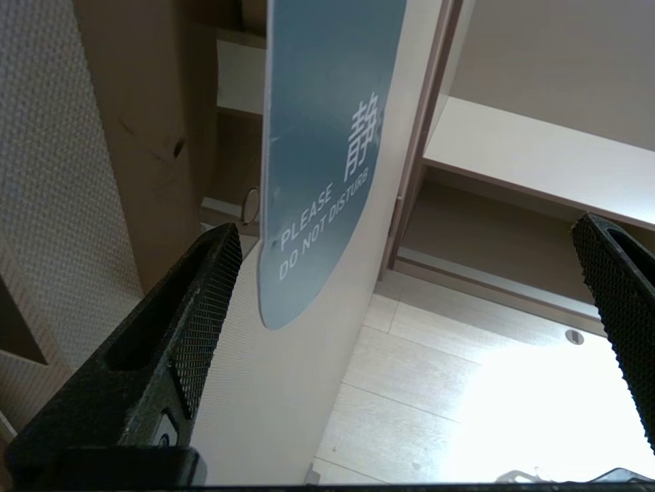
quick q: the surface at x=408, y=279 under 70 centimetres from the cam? No
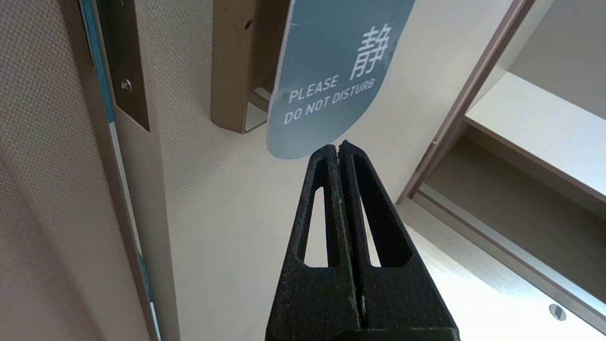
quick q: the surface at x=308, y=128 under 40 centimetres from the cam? Yes
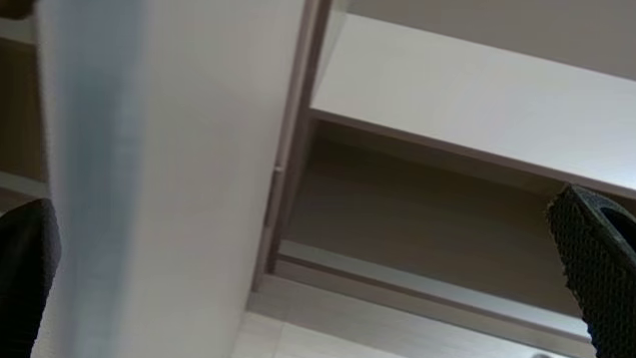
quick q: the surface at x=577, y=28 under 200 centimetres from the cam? Yes
